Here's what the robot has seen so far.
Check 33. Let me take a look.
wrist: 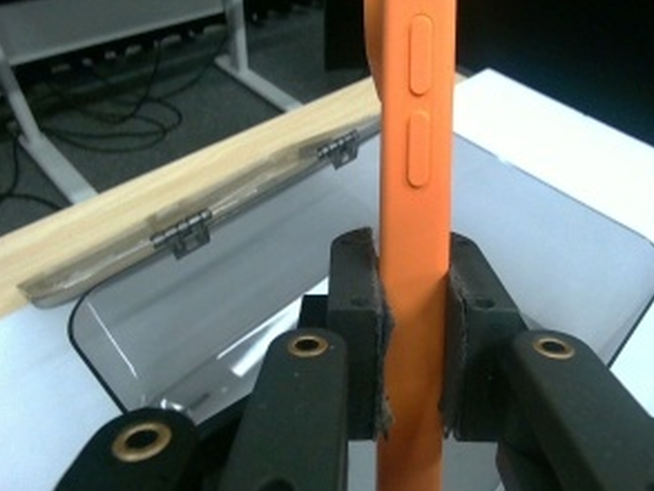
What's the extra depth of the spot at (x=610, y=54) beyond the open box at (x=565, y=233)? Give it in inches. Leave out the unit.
21.6
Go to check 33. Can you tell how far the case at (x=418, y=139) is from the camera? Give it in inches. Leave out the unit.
3.3
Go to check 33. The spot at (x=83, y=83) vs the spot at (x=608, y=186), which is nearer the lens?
spot at (x=608, y=186)
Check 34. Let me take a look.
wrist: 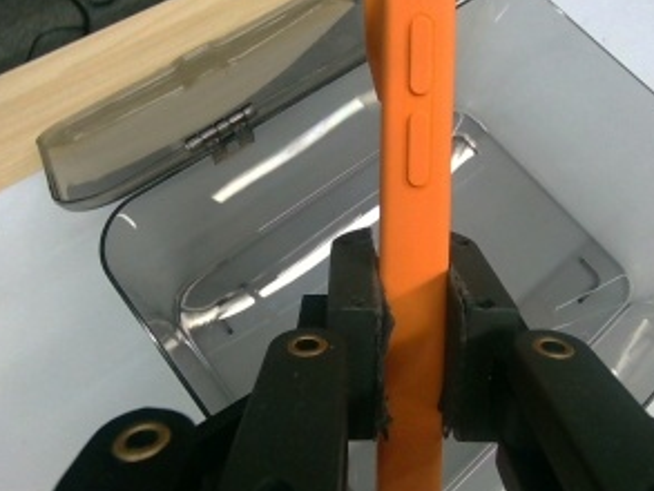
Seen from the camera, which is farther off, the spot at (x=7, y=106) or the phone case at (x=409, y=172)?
spot at (x=7, y=106)
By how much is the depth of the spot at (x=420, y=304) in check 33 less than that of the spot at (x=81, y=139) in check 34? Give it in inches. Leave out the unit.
8.2
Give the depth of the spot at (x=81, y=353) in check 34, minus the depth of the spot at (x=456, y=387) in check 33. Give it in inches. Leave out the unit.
6.8
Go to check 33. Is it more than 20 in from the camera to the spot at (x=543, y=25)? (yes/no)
yes
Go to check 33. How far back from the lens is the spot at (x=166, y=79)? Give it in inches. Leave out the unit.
68.8
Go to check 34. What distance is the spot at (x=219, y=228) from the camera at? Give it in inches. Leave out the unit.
11.0
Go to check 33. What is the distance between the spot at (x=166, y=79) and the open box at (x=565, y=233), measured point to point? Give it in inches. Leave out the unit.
68.6
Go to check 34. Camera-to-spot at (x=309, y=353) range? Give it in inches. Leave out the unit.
2.8
